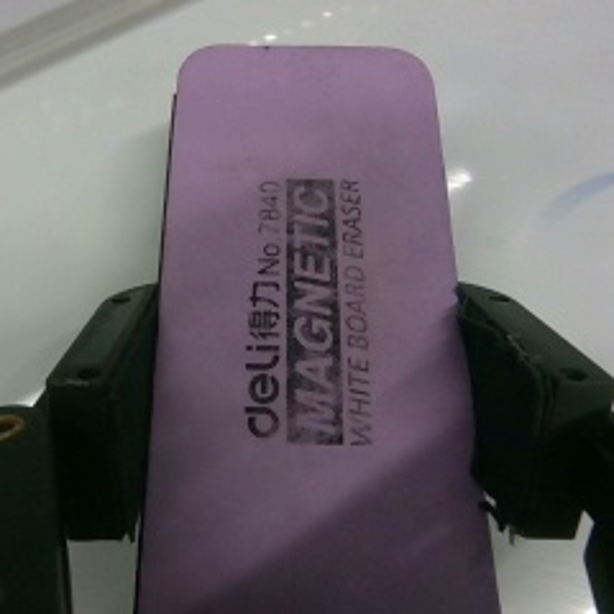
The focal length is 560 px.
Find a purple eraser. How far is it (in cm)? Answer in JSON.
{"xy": [313, 515], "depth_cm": 7.5}
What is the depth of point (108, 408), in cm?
6.6
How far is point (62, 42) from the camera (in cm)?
15.3
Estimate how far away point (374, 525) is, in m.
0.074
